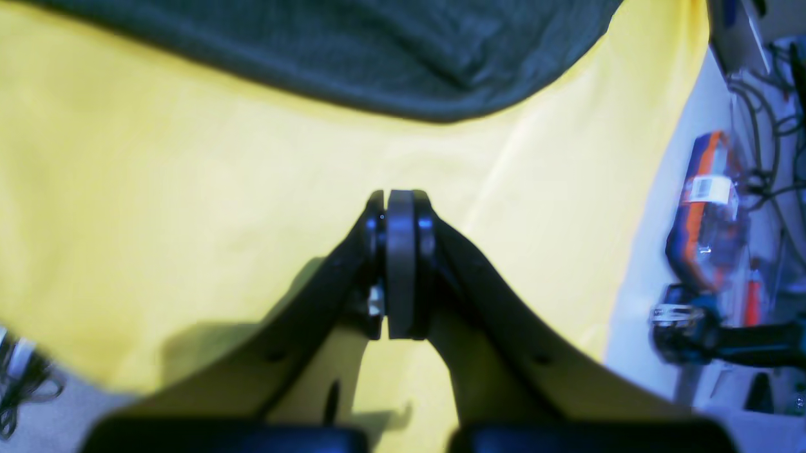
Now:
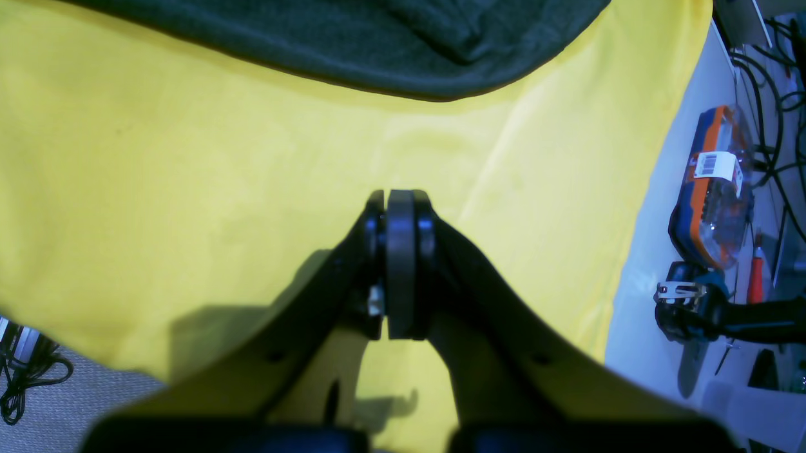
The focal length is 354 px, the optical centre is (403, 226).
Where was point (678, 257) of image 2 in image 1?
[674, 279]
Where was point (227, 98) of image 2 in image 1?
[234, 119]
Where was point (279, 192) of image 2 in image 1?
[281, 211]
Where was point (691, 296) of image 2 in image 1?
[686, 318]
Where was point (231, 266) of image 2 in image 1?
[232, 283]
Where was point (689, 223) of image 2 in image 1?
[684, 246]
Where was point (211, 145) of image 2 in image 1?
[217, 165]
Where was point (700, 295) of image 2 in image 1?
[694, 318]
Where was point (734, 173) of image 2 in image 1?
[730, 196]
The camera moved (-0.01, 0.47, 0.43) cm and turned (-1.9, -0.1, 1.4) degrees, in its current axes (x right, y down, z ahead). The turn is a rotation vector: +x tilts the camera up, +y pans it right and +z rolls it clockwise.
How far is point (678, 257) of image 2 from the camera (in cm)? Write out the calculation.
In image 1: (674, 279)
Lens distortion: small
Corrected for the turn = (674, 279) rotated by (1.9, 0.1, -1.4) degrees = (675, 261)
Shift in y = 261 - 257 = 4 px, too small to triangulate
Depth ≈ 43.0 cm
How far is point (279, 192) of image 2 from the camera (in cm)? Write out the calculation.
In image 1: (281, 211)
Lens distortion: small
Corrected for the turn = (281, 211) rotated by (1.9, 0.1, -1.4) degrees = (281, 202)
Shift in y = 202 - 192 = 10 px
Pixels from centre = 202 - 226 = -24 px
Depth = (focal length × move down - pixels from centre × move ahead) / shift = (354 × 0.47 - (-24) × 0.43) / 10 = (166.38 - (-10.32)) / 10 = 176.7 / 10 = 17.7 cm
